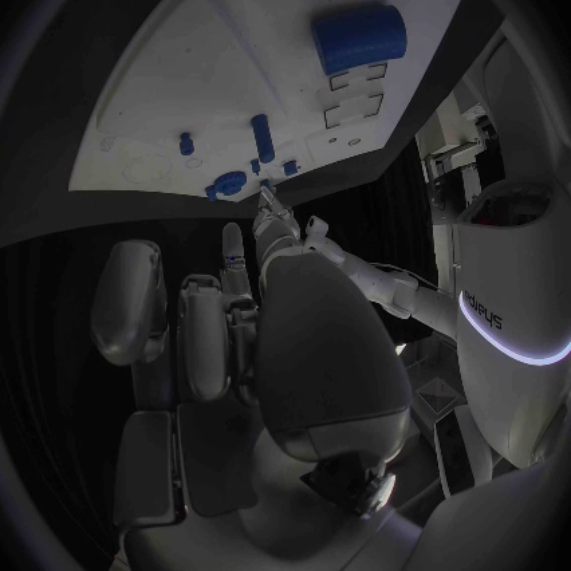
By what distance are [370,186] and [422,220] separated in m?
0.486

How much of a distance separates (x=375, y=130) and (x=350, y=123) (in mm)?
75

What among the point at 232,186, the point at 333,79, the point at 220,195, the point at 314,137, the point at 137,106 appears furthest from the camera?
the point at 220,195

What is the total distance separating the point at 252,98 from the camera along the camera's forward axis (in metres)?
0.120

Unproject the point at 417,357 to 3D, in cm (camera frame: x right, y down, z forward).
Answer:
(199.8, 86.9, 226.4)

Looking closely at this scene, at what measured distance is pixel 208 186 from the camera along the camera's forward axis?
298mm

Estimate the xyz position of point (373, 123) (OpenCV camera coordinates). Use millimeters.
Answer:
(141, -196, 219)

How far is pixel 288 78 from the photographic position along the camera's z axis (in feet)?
0.399

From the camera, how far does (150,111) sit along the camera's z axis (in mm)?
84

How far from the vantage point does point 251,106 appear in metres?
0.129

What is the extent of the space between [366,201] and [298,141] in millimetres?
1228

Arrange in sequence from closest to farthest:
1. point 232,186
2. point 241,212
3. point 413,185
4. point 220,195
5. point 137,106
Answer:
point 137,106
point 232,186
point 220,195
point 241,212
point 413,185

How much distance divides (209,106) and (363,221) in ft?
4.460

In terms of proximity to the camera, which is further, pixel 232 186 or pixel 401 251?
pixel 401 251

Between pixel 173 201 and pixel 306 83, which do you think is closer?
pixel 306 83

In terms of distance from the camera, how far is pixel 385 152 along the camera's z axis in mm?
362

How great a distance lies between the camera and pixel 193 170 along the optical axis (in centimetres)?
22.4

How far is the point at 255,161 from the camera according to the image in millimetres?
264

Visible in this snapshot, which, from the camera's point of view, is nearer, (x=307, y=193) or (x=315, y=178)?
(x=315, y=178)

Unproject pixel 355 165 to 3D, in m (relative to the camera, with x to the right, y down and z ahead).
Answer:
(0.198, -0.260, 0.436)

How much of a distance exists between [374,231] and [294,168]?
3.893 ft

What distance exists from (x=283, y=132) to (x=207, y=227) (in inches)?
15.80

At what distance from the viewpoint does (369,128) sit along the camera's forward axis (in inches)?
9.01
